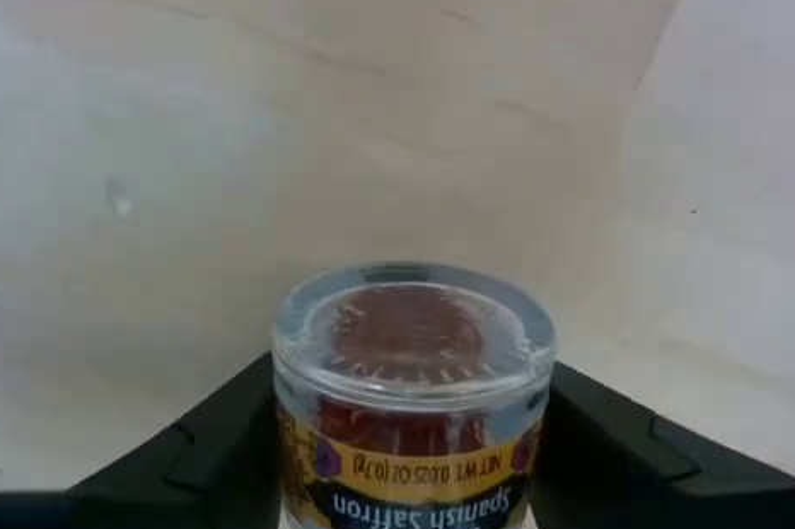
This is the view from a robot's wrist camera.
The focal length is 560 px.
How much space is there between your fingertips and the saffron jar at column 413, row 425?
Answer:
~4.1 cm
